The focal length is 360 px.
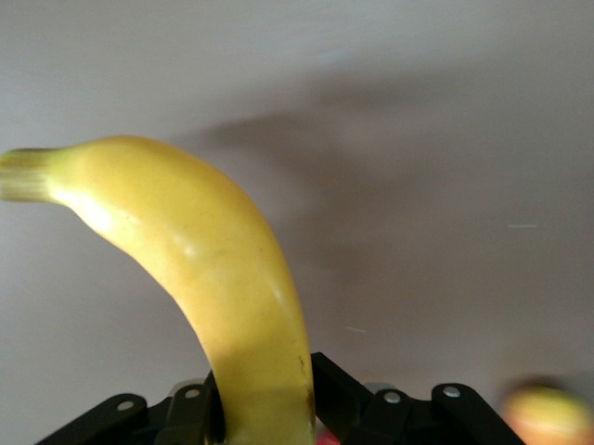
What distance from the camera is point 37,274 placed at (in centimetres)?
31.1

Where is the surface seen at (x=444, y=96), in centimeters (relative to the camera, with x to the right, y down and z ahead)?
(8.5, -7.7, 21.1)

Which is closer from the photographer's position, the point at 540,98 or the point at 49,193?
the point at 49,193

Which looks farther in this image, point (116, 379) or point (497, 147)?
point (116, 379)

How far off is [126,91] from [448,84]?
0.200 metres

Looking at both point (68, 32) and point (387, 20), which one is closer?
point (387, 20)

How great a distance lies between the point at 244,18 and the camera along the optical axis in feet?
0.673

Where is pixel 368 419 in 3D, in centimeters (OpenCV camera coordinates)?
(2.0, 5.6, 10.4)

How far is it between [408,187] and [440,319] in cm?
11.6

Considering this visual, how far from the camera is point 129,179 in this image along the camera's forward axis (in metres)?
0.107

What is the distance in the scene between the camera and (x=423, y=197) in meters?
0.241

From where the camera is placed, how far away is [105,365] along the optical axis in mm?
355

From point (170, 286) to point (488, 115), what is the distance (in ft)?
0.665

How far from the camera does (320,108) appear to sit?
22.2cm

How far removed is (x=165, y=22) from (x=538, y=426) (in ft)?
1.253

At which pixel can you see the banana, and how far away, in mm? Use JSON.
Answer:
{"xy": [205, 269], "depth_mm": 107}

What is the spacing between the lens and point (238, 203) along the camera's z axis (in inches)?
4.62

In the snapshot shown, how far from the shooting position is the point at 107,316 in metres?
0.324
